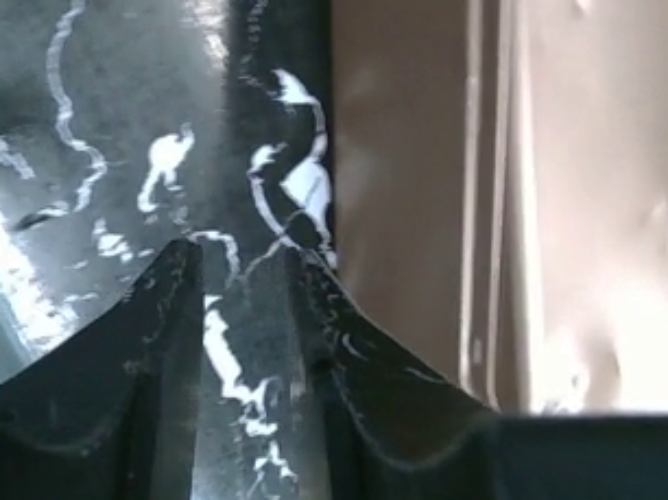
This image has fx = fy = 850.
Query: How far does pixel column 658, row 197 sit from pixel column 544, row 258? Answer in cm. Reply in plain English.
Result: My estimate is 4.0 centimeters.
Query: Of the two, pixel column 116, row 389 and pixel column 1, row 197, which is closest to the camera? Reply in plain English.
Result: Pixel column 116, row 389 is nearer.
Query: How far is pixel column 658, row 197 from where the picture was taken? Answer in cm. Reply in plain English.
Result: The camera is 22.4 centimeters from pixel column 658, row 197.
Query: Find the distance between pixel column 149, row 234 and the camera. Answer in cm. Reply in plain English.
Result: Roughly 21.6 centimeters.
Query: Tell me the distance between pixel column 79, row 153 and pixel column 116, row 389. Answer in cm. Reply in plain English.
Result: 12.7 centimeters or so.
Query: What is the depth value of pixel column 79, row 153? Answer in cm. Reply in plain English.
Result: It's about 19.7 centimeters away.
